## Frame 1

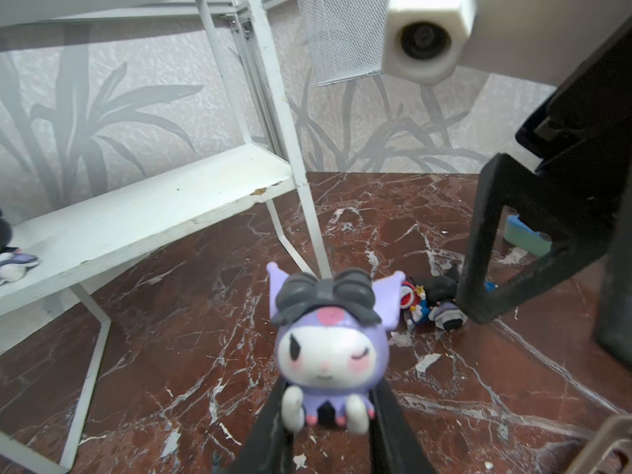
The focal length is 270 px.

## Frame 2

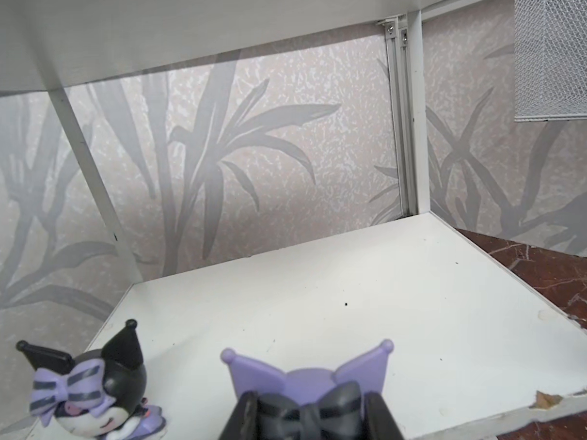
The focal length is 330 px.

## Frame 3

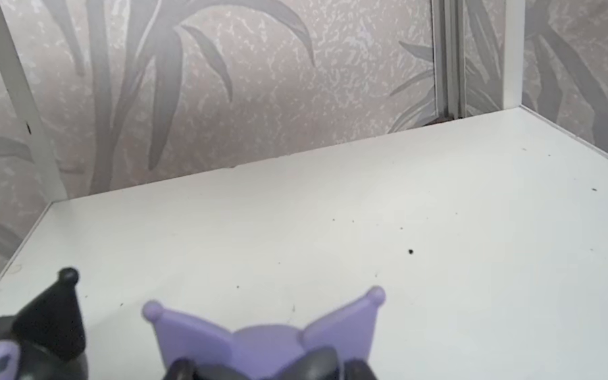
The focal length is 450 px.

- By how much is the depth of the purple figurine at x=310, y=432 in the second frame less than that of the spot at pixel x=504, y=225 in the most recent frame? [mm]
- 108 millimeters
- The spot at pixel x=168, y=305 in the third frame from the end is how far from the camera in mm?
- 412 millimeters
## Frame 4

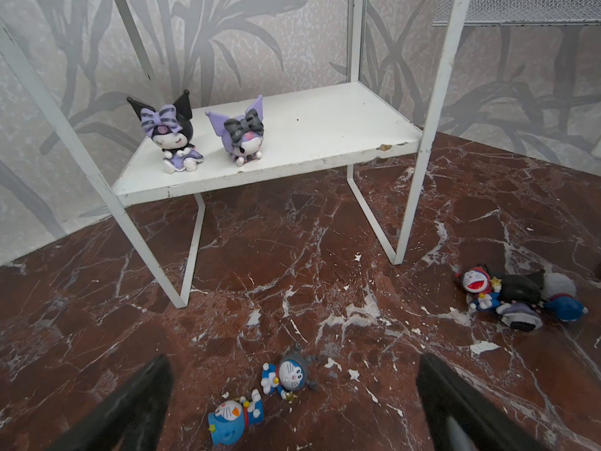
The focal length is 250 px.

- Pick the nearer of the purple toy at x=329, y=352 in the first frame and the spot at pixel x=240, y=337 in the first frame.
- the purple toy at x=329, y=352 in the first frame
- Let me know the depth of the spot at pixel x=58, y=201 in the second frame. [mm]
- 417 millimeters
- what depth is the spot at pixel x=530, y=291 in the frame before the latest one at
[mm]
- 162 millimeters
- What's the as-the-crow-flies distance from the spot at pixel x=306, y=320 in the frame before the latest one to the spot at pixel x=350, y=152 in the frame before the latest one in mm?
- 123 millimeters
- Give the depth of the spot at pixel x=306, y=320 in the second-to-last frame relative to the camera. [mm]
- 165 millimeters
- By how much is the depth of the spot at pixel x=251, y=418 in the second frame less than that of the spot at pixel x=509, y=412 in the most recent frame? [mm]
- 139 millimeters
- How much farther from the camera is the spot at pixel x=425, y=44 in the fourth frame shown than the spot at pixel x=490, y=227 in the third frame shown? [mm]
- 411 millimeters
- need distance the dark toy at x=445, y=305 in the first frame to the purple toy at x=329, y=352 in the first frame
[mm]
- 226 millimeters
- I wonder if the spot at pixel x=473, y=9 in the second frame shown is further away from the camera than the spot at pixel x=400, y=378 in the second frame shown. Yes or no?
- yes
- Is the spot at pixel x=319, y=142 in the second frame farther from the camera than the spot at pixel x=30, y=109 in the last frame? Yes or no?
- yes
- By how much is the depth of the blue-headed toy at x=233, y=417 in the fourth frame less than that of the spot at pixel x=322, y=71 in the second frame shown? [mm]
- 379 millimeters
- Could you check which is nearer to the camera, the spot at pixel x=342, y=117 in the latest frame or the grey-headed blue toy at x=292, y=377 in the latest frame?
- the grey-headed blue toy at x=292, y=377 in the latest frame
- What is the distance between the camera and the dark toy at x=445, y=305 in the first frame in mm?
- 255 millimeters
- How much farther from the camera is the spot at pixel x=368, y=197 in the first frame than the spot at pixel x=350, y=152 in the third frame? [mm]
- 266 millimeters
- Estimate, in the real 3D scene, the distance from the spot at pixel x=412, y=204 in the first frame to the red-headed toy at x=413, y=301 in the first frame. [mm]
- 235 millimeters
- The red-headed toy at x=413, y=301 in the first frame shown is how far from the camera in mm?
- 275 millimeters
